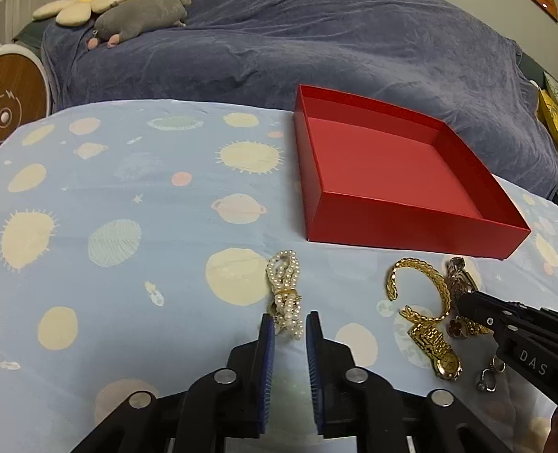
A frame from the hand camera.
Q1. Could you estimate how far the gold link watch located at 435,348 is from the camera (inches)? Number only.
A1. 6.1

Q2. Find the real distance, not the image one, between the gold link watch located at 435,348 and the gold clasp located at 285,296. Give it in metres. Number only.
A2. 0.111

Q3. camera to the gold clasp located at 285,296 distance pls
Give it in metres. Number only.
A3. 0.170

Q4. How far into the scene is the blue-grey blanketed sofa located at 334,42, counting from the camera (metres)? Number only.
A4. 0.926

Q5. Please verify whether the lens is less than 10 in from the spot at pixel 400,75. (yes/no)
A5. no

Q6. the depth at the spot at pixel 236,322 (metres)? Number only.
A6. 0.160

